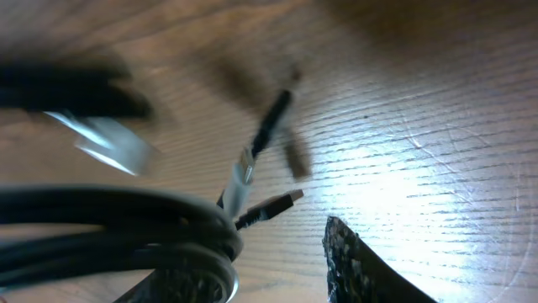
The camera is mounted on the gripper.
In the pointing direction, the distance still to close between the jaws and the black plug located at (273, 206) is 8.1 centimeters.
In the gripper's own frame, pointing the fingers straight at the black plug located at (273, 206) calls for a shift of 0.4 centimeters right and 4.0 centimeters down.
